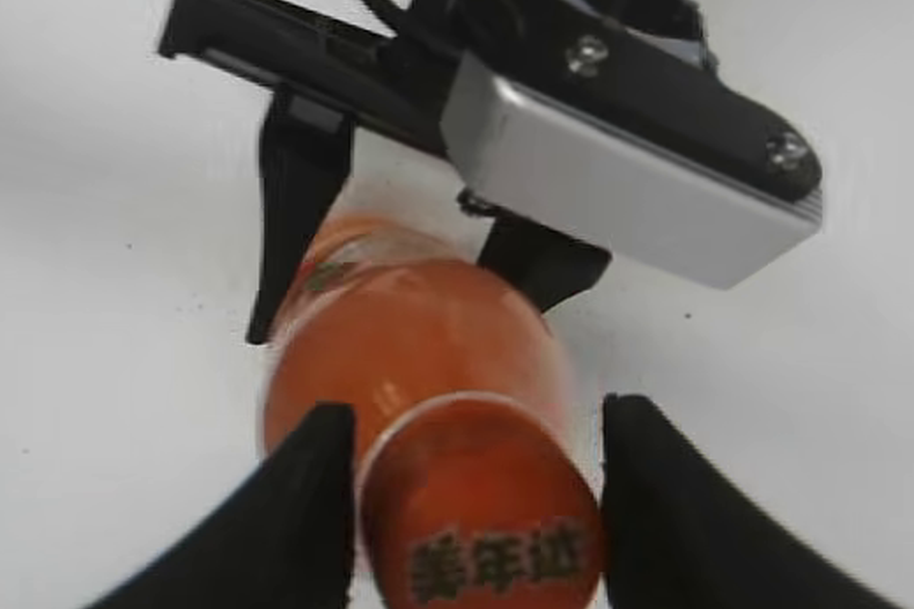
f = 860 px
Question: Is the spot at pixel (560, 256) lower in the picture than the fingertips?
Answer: no

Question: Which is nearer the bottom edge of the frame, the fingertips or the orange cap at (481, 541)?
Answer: the orange cap at (481, 541)

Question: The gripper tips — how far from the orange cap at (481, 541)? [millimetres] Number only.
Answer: 18

